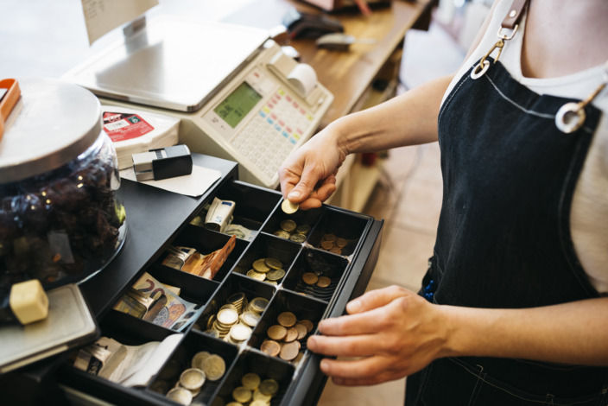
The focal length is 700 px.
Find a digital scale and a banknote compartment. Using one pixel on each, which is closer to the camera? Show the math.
Digital scale: at (213, 89), depth ≈ 110.9 cm
Banknote compartment: at (186, 288), depth ≈ 90.6 cm
Compare the depths: 90.6 < 110.9
Closer: banknote compartment
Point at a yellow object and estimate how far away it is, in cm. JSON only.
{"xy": [28, 301], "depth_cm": 72.0}
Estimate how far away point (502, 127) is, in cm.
82.9
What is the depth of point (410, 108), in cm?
103.3
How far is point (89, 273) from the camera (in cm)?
82.5
